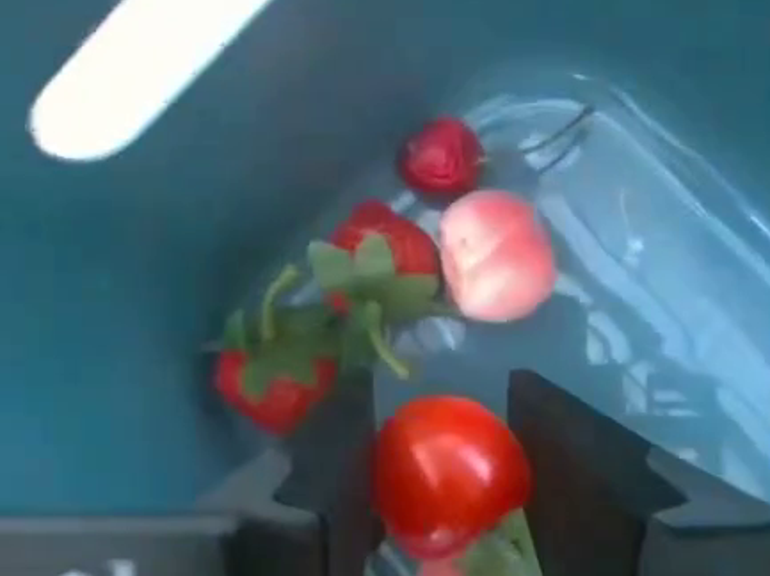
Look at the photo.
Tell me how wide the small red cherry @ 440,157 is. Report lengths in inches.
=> ~0.9 in
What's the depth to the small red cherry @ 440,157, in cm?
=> ~15.3 cm
